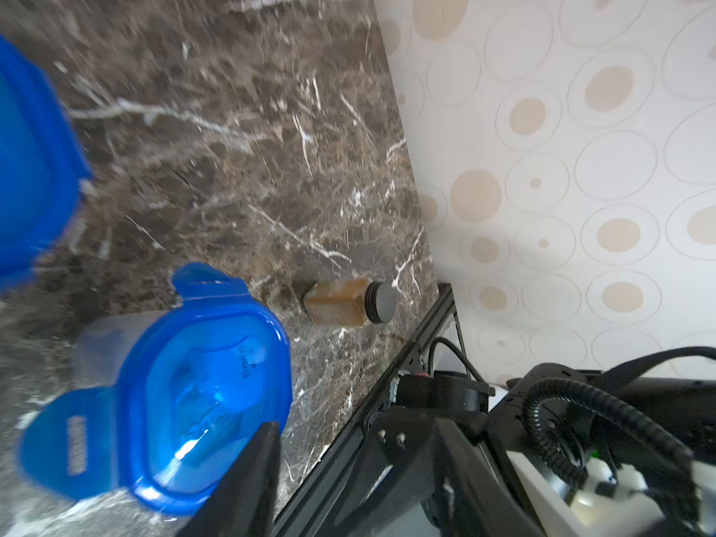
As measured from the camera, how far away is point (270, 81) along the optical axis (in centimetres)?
35.2

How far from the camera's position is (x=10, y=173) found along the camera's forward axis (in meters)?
0.091

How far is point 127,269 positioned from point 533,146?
2.067ft

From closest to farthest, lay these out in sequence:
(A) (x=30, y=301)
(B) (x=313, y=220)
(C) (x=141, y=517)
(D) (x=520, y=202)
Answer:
(A) (x=30, y=301), (C) (x=141, y=517), (B) (x=313, y=220), (D) (x=520, y=202)

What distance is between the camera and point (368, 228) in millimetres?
487

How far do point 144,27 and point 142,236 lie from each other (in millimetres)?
168

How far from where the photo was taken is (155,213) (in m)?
0.249

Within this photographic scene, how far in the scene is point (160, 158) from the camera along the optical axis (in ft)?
0.837

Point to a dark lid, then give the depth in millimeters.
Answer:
[385, 303], 320 millimeters

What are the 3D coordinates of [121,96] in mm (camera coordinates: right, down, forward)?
(-187, -128, 236)

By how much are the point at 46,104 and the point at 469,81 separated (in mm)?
630

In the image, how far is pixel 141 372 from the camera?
11.1cm

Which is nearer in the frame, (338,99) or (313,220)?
(313,220)

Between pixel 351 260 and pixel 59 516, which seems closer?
pixel 59 516

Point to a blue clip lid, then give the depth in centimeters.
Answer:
(199, 395), 13.2 centimeters

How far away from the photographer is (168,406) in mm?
121

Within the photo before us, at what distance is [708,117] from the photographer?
0.429 metres

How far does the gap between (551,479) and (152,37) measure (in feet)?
1.369

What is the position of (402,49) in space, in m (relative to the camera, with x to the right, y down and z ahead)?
(0.091, -0.415, 0.608)
